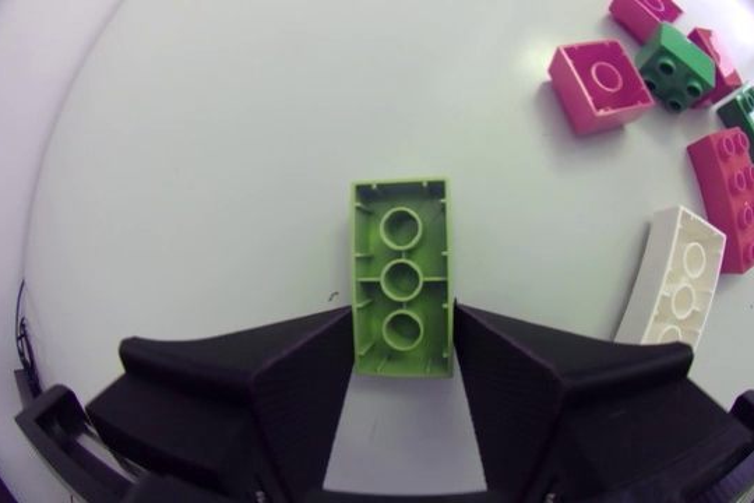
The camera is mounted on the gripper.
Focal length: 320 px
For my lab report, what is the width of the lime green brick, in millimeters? 30
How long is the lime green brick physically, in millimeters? 62
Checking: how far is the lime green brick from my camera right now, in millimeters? 99
